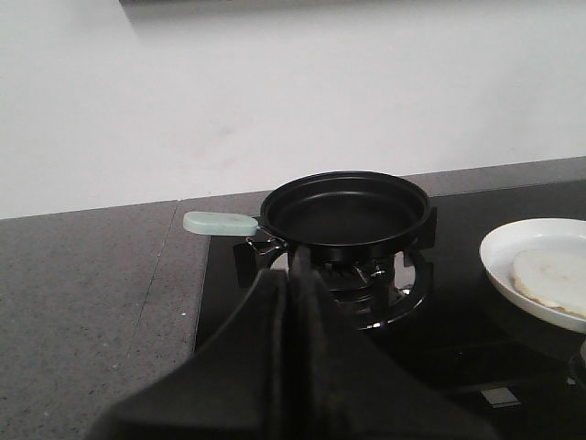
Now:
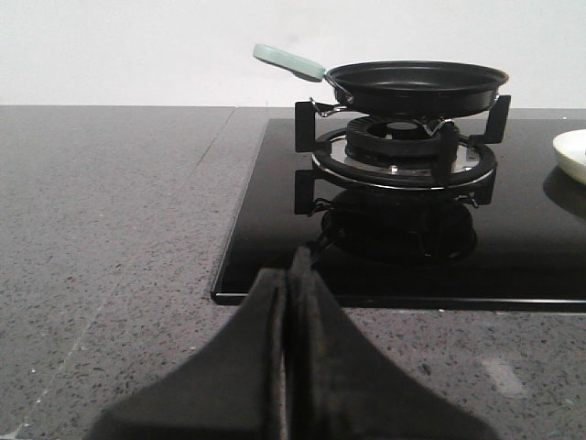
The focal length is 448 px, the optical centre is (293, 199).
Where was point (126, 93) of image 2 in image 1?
[61, 202]
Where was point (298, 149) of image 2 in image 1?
[240, 282]
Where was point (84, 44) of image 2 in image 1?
[9, 161]
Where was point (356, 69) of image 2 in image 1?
[289, 188]
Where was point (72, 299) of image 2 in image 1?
out of view
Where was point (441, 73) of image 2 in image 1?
[370, 183]
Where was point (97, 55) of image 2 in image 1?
[25, 170]
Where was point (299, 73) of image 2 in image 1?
[233, 237]
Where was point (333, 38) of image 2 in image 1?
[265, 127]
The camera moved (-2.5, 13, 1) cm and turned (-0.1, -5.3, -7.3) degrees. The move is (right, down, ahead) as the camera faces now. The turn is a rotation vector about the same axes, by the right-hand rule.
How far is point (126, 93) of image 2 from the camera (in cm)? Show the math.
Same point in image 1: (61, 202)
Lens distortion: small
Without the rotation = (61, 202) rotated by (0.1, 5.3, 7.3) degrees = (113, 175)
Disparity in y = 175 - 93 = 82 px
Pixels from centre = 175 - 199 = -24 px
Depth = (focal length · move down - pixels from centre · move ahead) / disparity = (448 · 13 - (-24) · 1) / 82 = (5824 - (-24)) / 82 = 5848 / 82 = 71.3 cm
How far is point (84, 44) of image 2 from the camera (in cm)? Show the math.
Same point in image 1: (9, 161)
Lens distortion: small
Without the rotation = (9, 161) rotated by (0.1, 5.3, 7.3) degrees = (71, 131)
Disparity in y = 131 - 44 = 87 px
Pixels from centre = 131 - 199 = -68 px
Depth = (focal length · move down - pixels from centre · move ahead) / disparity = (448 · 13 - (-68) · 1) / 87 = (5824 - (-68)) / 87 = 5892 / 87 = 67.7 cm
